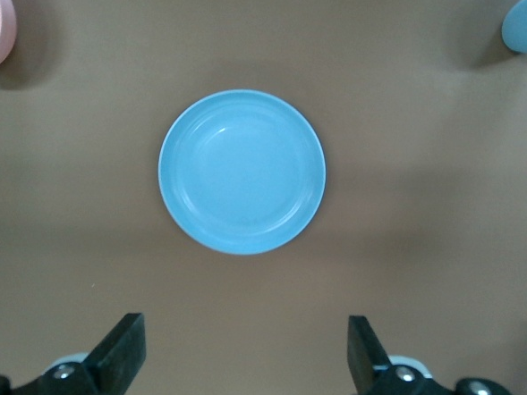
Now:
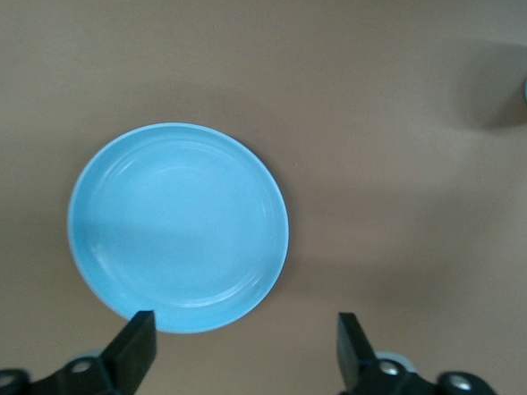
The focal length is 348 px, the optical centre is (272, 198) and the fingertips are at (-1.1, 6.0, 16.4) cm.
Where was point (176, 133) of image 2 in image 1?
[232, 99]
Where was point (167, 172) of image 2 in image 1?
[227, 130]
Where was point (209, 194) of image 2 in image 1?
[261, 145]
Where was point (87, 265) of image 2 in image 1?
[174, 209]
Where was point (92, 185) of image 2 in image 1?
[173, 145]
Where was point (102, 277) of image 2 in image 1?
[186, 218]
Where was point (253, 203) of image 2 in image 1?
[294, 148]
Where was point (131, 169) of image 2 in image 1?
[199, 131]
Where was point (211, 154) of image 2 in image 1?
[259, 112]
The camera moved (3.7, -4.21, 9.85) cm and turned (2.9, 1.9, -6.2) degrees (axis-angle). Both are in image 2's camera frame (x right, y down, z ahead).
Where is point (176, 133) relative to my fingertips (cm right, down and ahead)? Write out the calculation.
Same point in image 1: (232, 99)
Lens distortion: small
With the camera's turn undone = (232, 99) rotated by (-2.9, -1.9, 6.2) degrees = (231, 113)
Shift in x = 231 - 176 = 55 px
Pixels from centre = 231 - 272 = -41 px
Depth = (focal length · move right - pixels from centre · move ahead) / shift = (348 · 3.7 - (-41) · 9.85) / 55 = (1287.6 - (-403.85)) / 55 = 1691.45 / 55 = 30.8 cm
Right of the camera = (x - centre x) · depth / focal length = (176 - 272) · 30.8 / 348 = -8.5 cm
Down from the camera = (y - centre y) · depth / focal length = (133 - 198) · 30.8 / 348 = -5.8 cm
Offset = (right, down, depth) - fingertips = (-8.5, -5.8, 30.8) - (-1.1, 6.0, 16.4) = (-7.4, -11.8, 14.4) cm
If I closed now, would that point be between the fingertips? no
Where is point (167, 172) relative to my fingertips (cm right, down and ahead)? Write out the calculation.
Same point in image 1: (227, 130)
Lens distortion: small
With the camera's turn undone = (227, 130) rotated by (-2.9, -1.9, 6.2) degrees = (222, 143)
Shift in x = 222 - 167 = 55 px
Pixels from centre = 222 - 272 = -50 px
Depth = (focal length · move right - pixels from centre · move ahead) / shift = (348 · 3.7 - (-50) · 9.85) / 55 = (1287.6 - (-492.5)) / 55 = 1780.1 / 55 = 32.4 cm
Right of the camera = (x - centre x) · depth / focal length = (167 - 272) · 32.4 / 348 = -9.8 cm
Down from the camera = (y - centre y) · depth / focal length = (172 - 198) · 32.4 / 348 = -2.4 cm
Offset = (right, down, depth) - fingertips = (-9.8, -2.4, 32.4) - (-1.1, 6.0, 16.4) = (-8.7, -8.4, 16.0) cm
If I closed now, would that point be between the fingertips? no
